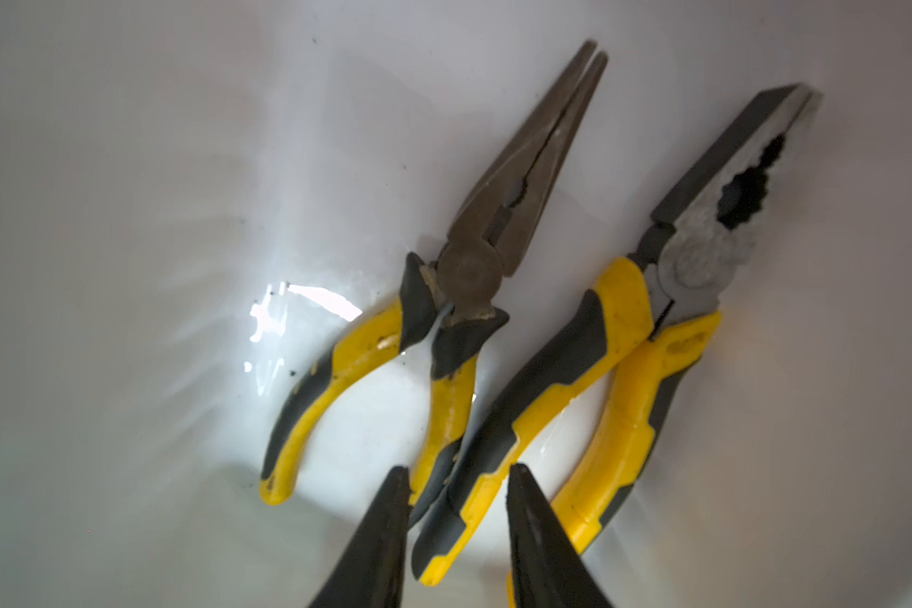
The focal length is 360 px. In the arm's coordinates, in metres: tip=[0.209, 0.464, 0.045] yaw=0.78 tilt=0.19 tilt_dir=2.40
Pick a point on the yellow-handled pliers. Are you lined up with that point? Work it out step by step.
Yellow-handled pliers: at (502, 209)
Where the gripper would land: (467, 439)
Offset right in the picture ≈ 0.008 m
Offset up in the picture ≈ 0.067 m
Picture right, in the arm's axes = (cos(yaw), sin(yaw)) = (cos(0.78), sin(0.78)) = (0.711, 0.703)
Picture up, in the arm's axes = (-sin(yaw), cos(yaw)) = (-0.703, 0.711)
Move = offset right × picture right + offset up × picture up = 0.008 × (0.711, 0.703) + 0.067 × (-0.703, 0.711) = (-0.041, 0.053) m
New position = tip + move = (0.209, 0.464) + (-0.041, 0.053) = (0.168, 0.517) m
Length of the move = √((-0.041)² + 0.053²) = 0.067 m
Lined up (within 0.02 m)? 0.067 ≥ 0.02, so no
